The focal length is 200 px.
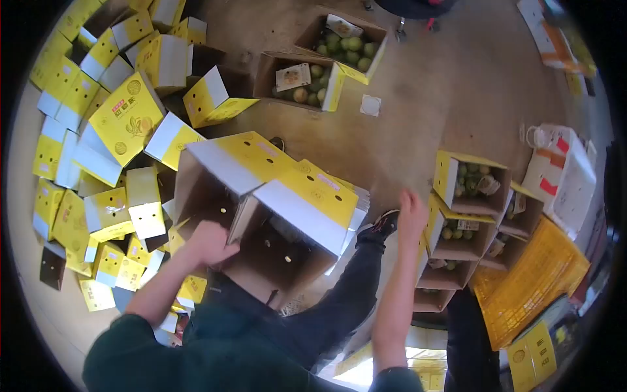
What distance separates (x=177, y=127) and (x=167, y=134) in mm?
45

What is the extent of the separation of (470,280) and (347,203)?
3.308 feet

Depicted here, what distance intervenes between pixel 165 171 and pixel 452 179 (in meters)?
1.282

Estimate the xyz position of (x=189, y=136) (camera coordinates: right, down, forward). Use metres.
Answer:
(-0.484, -0.214, 0.641)

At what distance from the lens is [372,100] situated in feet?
2.599

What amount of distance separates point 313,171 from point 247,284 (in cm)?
34.3

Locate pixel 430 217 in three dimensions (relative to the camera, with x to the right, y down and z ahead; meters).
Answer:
(0.519, 0.115, 0.786)

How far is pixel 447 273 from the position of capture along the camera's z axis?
794 millimetres

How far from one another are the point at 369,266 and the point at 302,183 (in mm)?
487

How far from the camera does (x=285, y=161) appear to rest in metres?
0.508

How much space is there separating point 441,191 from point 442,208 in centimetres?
7.4

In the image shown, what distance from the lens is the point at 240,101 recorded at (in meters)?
0.796

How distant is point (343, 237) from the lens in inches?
14.04

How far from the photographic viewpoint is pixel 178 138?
2.006 feet

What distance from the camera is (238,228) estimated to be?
1.206 ft

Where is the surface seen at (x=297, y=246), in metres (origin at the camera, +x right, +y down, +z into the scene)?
(-0.058, 0.176, 0.638)

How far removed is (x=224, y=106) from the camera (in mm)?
750

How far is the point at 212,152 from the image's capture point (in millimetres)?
387
